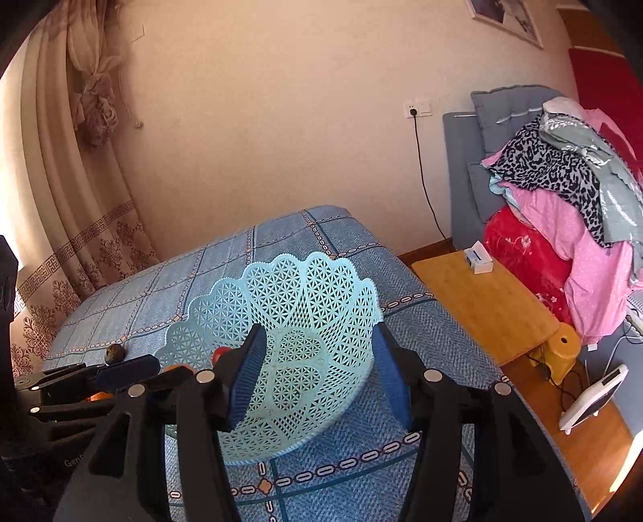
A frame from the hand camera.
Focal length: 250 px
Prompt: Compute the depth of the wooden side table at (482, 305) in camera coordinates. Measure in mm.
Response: approx. 725 millimetres

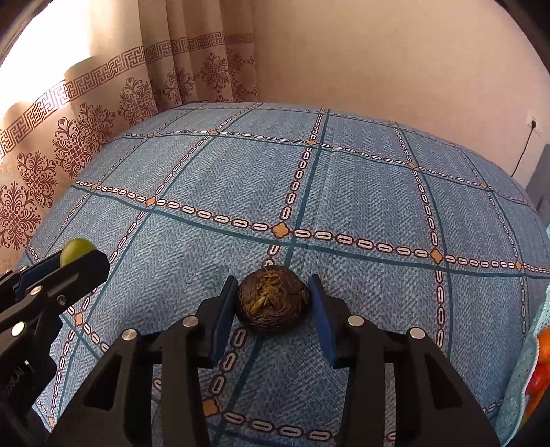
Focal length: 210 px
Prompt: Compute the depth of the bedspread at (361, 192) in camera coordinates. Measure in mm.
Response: approx. 172 millimetres

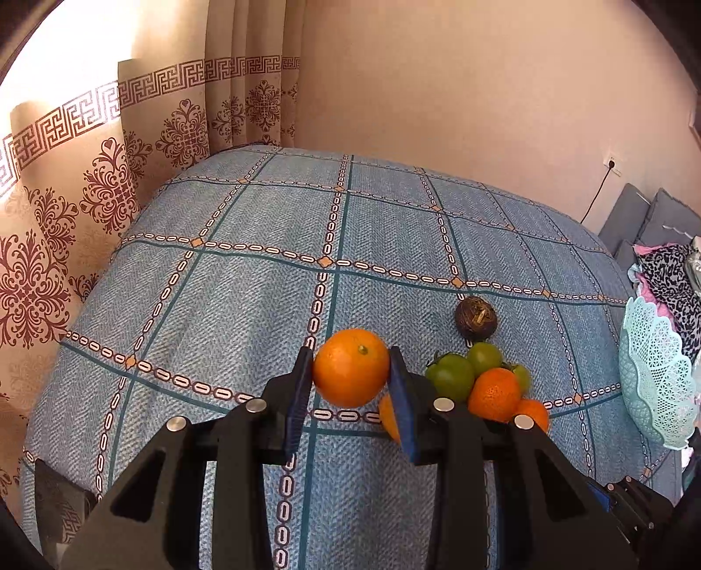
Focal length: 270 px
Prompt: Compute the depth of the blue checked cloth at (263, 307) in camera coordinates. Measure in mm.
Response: approx. 191 millimetres

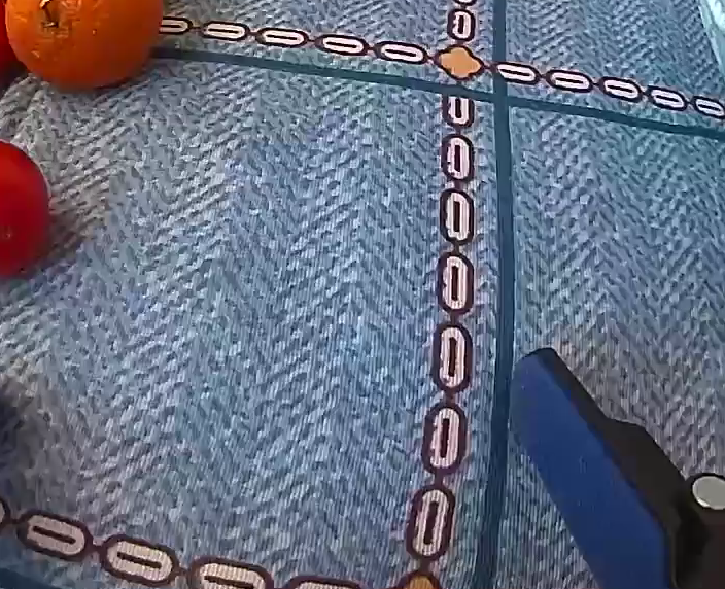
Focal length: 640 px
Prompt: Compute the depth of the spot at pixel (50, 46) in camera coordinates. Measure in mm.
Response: approx. 120 millimetres

